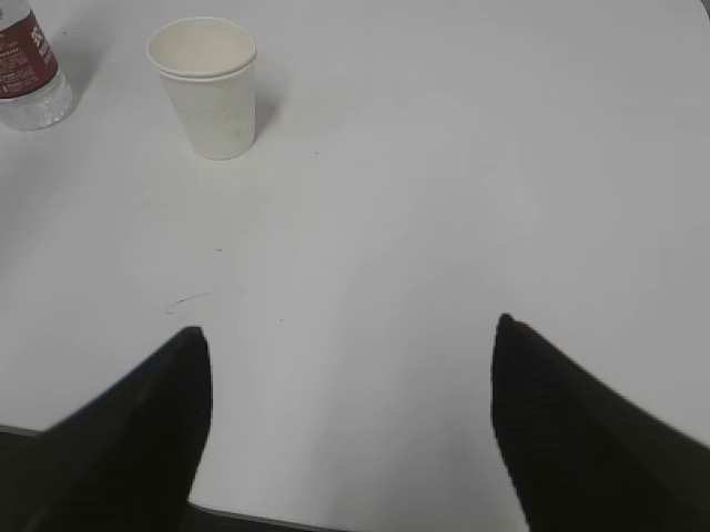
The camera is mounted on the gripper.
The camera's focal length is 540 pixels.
For this image, determine the depth of the cup at (205, 88). Answer in cm. A rough figure will do. Leave out the unit. -> 37
Depth to the surface at (354, 174), please. Answer in cm. A rough figure will do. Leave out the unit. -> 45
Guess how far the surface at (155, 298) is from the lens. Answer in cm. A rough figure will do. Leave out the unit. -> 37
what is the distance from camera to the surface at (486, 227) minus the distance to the surface at (13, 377)
Answer in cm. A rough figure will do. Leave out the unit. -> 8
Kindly provide the distance between the surface at (277, 195) and the cup at (205, 88). Answer in cm. A rough figure will do. Leave out the unit. -> 10
At what distance from the camera does the surface at (640, 343) appear, in cm? A rough figure will do. Leave out the unit. -> 37
